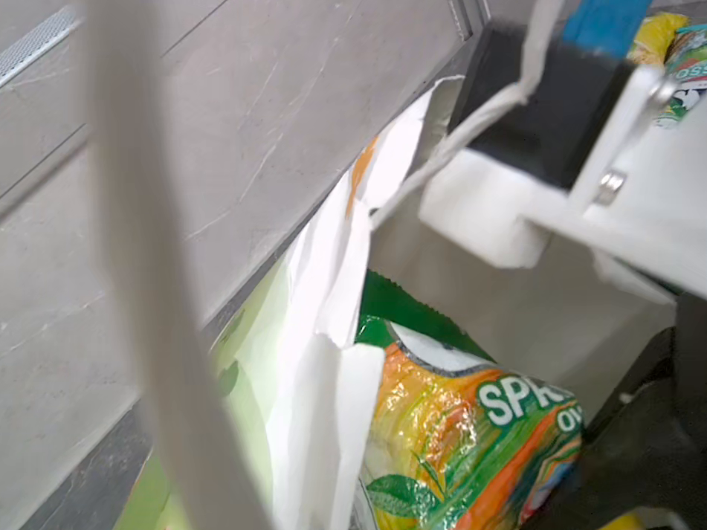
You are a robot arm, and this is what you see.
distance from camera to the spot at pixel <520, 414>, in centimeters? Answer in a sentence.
Along the camera's viewing axis, the spot at pixel <520, 414> is 13.0 cm out.
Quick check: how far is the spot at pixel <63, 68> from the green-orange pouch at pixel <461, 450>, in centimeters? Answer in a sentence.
distance from the spot at pixel <63, 68> to the green-orange pouch at pixel <461, 450> is roughly 49.1 cm
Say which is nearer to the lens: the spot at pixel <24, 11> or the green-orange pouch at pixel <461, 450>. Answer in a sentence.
The nearer to the camera, of the spot at pixel <24, 11> and the green-orange pouch at pixel <461, 450>, is the green-orange pouch at pixel <461, 450>.
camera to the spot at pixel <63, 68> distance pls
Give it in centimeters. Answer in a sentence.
In camera coordinates, the spot at pixel <63, 68> has a depth of 45.4 cm.
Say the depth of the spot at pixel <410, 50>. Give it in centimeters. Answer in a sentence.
The spot at pixel <410, 50> sits 71.2 cm from the camera.
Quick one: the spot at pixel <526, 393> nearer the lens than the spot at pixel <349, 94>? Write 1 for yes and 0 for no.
1
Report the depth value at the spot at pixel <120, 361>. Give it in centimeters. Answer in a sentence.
The image puts the spot at pixel <120, 361> at a depth of 53.6 cm.
